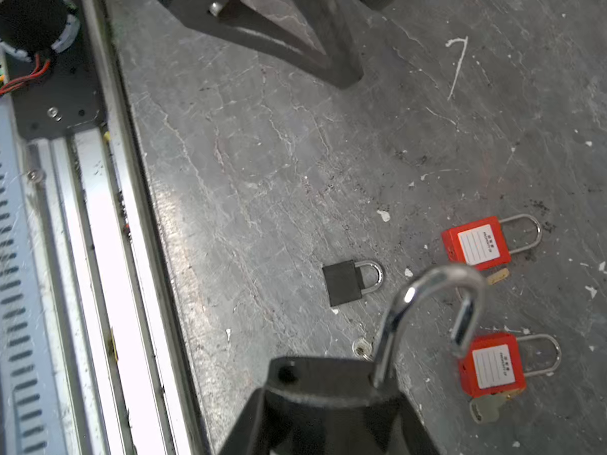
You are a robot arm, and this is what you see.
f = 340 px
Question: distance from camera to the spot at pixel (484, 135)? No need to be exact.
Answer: 31 cm.

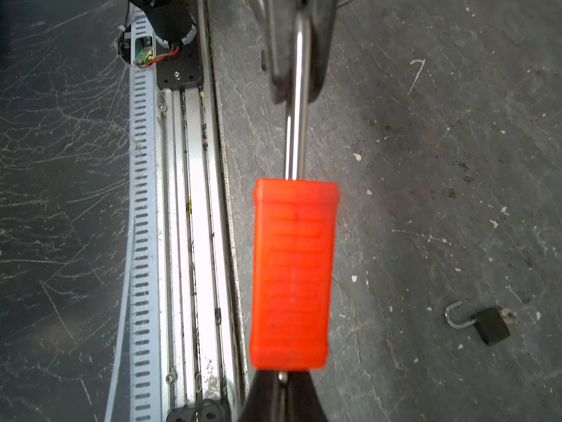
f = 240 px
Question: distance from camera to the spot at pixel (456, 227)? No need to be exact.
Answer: 32 cm.

